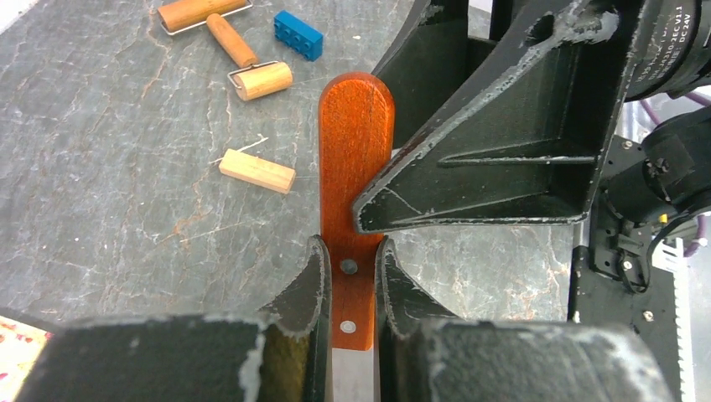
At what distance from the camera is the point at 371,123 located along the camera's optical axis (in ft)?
0.393

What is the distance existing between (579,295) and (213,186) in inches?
15.93

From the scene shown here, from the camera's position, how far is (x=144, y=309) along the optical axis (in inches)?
12.62

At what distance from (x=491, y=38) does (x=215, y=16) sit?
1.284ft

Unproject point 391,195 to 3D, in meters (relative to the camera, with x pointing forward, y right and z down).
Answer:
(0.120, 0.010, -0.002)

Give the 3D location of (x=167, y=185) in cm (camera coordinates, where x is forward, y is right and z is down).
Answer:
(36.9, -19.9, -1.7)

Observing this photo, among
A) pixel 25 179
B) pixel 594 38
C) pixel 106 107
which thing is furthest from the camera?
pixel 106 107

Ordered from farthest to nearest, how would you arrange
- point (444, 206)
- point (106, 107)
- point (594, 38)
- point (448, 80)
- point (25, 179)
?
point (106, 107) → point (25, 179) → point (448, 80) → point (444, 206) → point (594, 38)

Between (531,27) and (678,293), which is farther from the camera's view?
(678,293)

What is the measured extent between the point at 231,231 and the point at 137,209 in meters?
0.094

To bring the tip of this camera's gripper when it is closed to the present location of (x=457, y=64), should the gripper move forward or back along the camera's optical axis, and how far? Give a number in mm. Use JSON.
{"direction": "forward", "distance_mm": 27}

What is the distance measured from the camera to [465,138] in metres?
0.115

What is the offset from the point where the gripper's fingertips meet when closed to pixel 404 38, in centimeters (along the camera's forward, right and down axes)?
(1.6, 2.2, -9.3)

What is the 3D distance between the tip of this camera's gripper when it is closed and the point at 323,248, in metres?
0.024

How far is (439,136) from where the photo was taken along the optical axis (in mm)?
112

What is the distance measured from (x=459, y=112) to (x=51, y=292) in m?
0.381

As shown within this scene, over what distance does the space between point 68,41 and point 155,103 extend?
5.46 inches

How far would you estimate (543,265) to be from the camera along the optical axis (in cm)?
39.5

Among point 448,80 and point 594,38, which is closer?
point 594,38

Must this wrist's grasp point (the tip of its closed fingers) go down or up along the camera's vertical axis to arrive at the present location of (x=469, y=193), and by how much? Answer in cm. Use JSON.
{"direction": "up", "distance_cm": 2.2}

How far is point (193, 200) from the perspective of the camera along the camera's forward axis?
36.7 cm

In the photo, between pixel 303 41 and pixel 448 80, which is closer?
pixel 448 80

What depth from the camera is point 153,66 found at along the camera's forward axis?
0.426 meters

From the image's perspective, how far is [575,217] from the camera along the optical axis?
0.124m

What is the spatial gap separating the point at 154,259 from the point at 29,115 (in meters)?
0.217

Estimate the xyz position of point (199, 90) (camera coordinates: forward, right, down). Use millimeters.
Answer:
(421, -190, -130)

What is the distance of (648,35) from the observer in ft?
0.316
